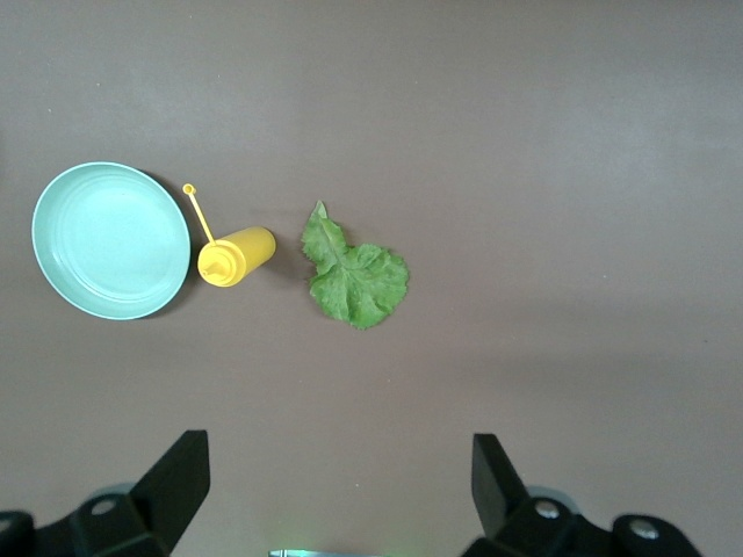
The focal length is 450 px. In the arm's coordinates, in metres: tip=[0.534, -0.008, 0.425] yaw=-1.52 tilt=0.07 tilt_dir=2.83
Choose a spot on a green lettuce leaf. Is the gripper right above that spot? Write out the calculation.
Green lettuce leaf: at (360, 283)
Going straight down, the gripper lands at: (370, 269)
Gap right in the image ≈ -0.013 m
Gap up in the image ≈ -0.018 m
Image right, in the arm's axes = (cos(yaw), sin(yaw)) = (cos(-1.52), sin(-1.52)) = (0.051, -0.999)
Image up, in the arm's axes = (-sin(yaw), cos(yaw)) = (0.999, 0.051)
Move = gap right * image right + gap up * image up = -0.013 * (0.051, -0.999) + (-0.018) * (0.999, 0.051) = (-0.019, 0.012) m
Goal = tip + move = (0.534, -0.008) + (-0.019, 0.012) = (0.515, 0.004) m
Length of the move = sqrt((-0.019)^2 + 0.012^2) = 0.022 m
Lined up (within 0.02 m)? 0.022 >= 0.02, so no
